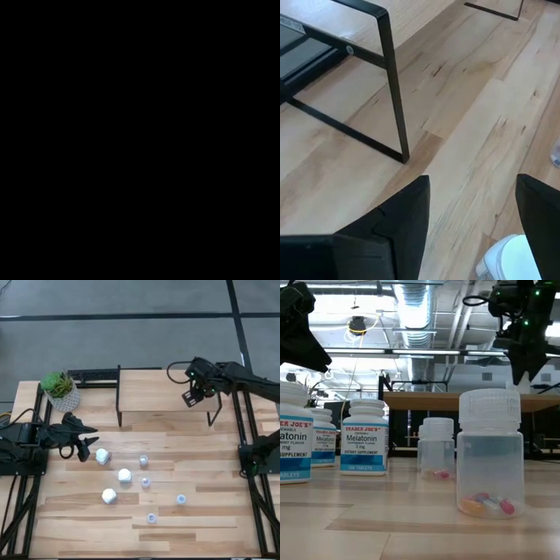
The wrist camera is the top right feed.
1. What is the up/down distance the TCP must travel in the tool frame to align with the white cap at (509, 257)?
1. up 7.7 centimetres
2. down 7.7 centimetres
2.
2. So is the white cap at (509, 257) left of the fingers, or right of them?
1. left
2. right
2.
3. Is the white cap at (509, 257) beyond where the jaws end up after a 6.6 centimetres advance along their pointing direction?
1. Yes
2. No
2.
